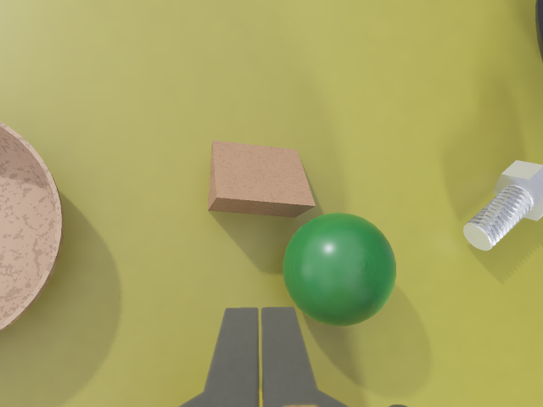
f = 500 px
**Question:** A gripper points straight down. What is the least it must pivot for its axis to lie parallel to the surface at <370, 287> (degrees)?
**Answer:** Approximately 67 deg

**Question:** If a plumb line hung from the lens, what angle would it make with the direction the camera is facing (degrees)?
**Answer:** Approximately 18 deg

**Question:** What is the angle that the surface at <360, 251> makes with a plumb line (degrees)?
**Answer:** Approximately 80 deg

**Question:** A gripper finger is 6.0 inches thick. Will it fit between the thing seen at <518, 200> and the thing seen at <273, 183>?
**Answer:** No

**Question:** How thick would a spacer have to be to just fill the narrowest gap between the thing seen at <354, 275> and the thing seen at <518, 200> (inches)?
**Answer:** Approximately 2.4 inches

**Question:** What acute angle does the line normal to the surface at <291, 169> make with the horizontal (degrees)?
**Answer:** Approximately 48 deg

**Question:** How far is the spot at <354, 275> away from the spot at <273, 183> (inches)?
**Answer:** Approximately 2.5 inches

